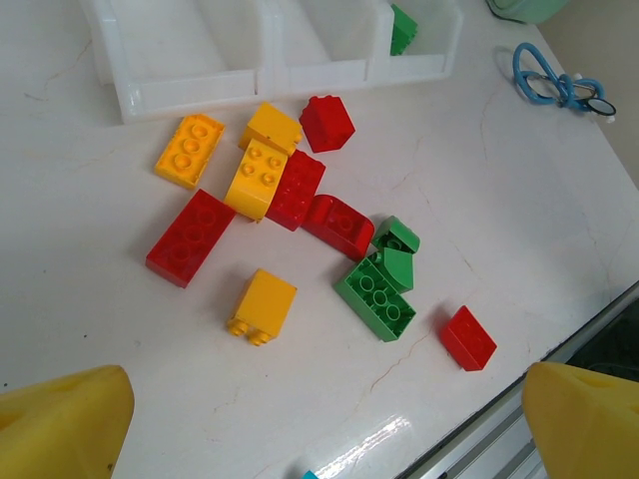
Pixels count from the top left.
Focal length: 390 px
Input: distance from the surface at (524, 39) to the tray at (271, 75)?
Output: 20.7 inches
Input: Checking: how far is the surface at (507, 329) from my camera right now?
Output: 15.5 inches
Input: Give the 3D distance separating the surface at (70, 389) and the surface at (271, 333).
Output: 7.2 inches
